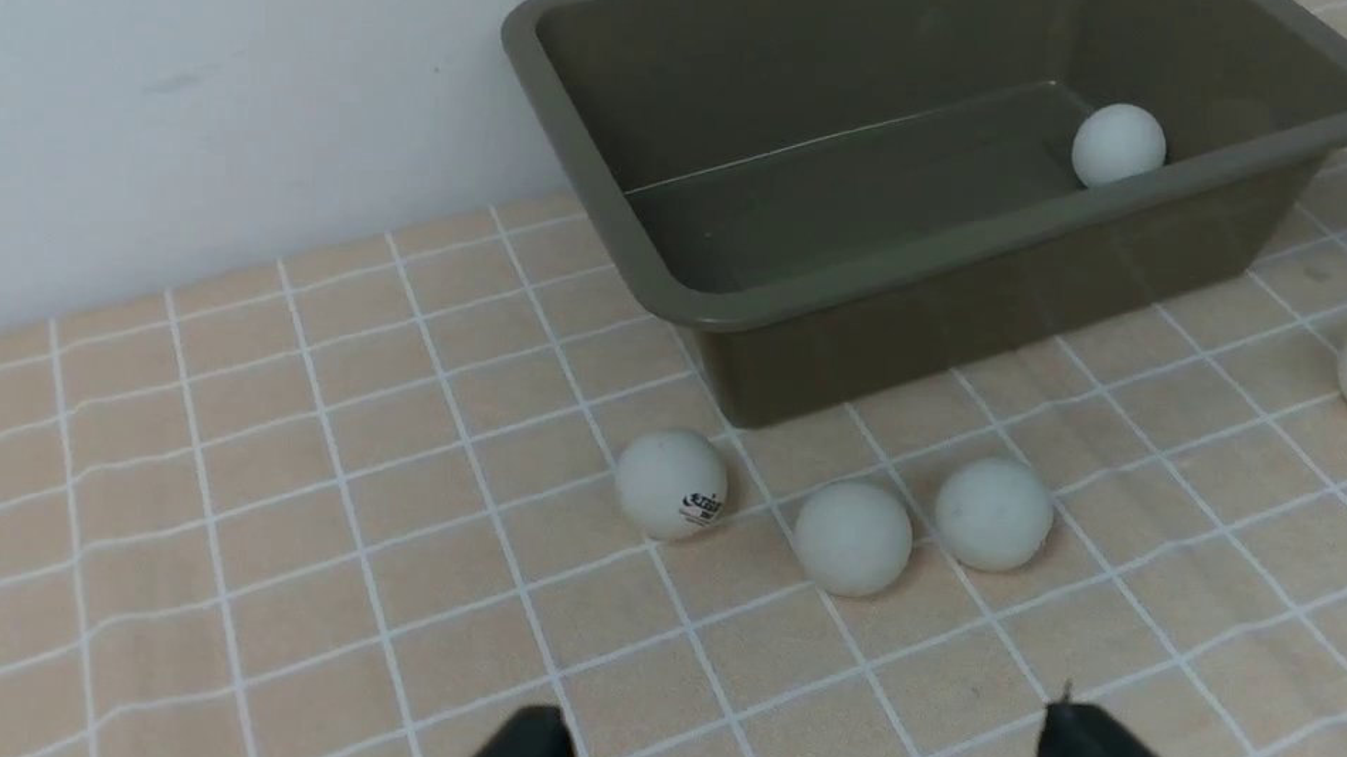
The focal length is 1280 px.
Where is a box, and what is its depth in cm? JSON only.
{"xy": [810, 107], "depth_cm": 61.2}
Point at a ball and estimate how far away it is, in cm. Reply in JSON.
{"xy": [672, 468], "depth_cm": 44.3}
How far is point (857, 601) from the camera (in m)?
0.446
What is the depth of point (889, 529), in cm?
42.6
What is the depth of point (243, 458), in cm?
49.7
